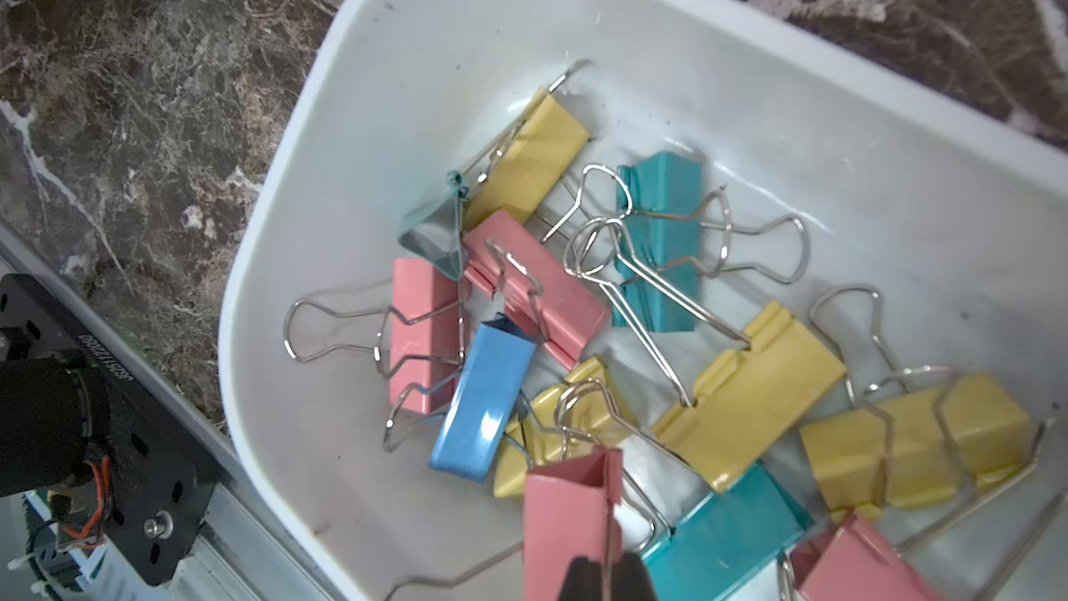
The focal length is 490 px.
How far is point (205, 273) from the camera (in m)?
0.246
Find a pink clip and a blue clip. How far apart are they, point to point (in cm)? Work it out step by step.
Pink clip: pixel (546, 294), depth ≈ 15.4 cm
Blue clip: pixel (503, 348), depth ≈ 16.1 cm
Offset across the image ≈ 2.2 cm
Depth offset = 16.1 - 15.4 = 0.7 cm
Total distance = √(offset across the image² + depth offset²) = √(2.2² + 0.7²) = 2.3 cm
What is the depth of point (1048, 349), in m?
0.130
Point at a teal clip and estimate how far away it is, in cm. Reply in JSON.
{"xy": [740, 527], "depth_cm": 14.4}
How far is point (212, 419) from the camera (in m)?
0.246
